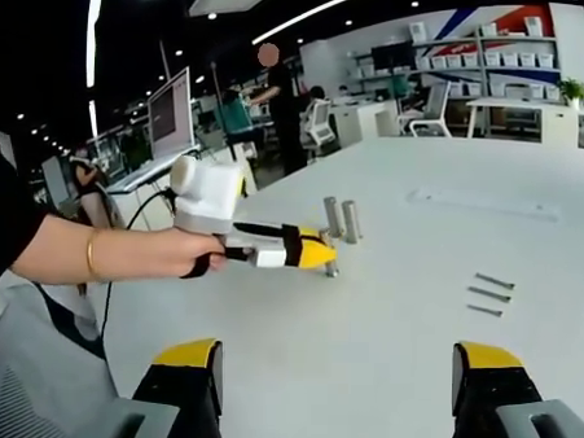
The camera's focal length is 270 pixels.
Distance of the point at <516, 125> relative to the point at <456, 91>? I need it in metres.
Approximately 1.55 metres.
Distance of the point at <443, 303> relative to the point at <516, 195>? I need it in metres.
Approximately 0.34 metres.
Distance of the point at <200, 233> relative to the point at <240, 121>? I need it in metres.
Approximately 1.87 metres.
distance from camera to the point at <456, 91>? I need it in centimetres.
The depth is 411 centimetres.
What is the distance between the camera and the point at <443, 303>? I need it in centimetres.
Around 25 centimetres.
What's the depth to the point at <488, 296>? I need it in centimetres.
Somewhere near 23 centimetres.
